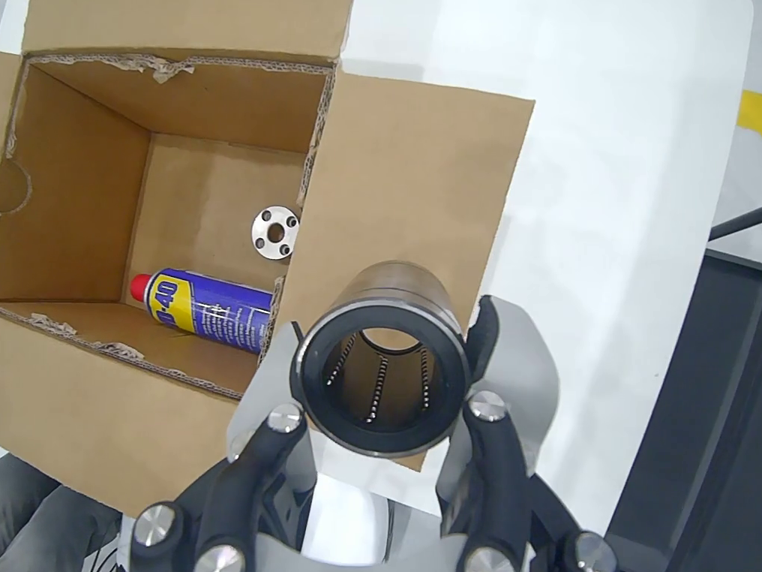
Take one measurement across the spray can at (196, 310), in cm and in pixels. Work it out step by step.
Actual size ≈ 5.9 cm
Endpoints: (191, 332), (206, 276)
Apparent size = sqrt((206 - 191)^2 + (332 - 276)^2) = 58 px
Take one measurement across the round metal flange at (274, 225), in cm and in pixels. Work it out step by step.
Actual size ≈ 5.6 cm
Endpoints: (267, 257), (280, 206)
Apparent size = sqrt((280 - 267)^2 + (257 - 206)^2) = 53 px
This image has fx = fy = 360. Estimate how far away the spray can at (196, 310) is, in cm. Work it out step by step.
Depth = focal length * actual size / apparent size = 360 * 5.9 / 58 = 36.6 cm
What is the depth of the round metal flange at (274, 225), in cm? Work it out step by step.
Depth = focal length * actual size / apparent size = 360 * 5.6 / 53 = 38.0 cm
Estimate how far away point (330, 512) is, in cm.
41.2
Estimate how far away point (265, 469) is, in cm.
8.1
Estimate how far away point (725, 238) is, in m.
0.82
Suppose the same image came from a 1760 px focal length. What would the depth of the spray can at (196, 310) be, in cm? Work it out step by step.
Depth = focal length * actual size / apparent size = 1760 * 5.9 / 58 = 179.0 cm
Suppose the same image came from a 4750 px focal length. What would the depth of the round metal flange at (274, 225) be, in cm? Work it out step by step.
Depth = focal length * actual size / apparent size = 4750 * 5.6 / 53 = 501.9 cm
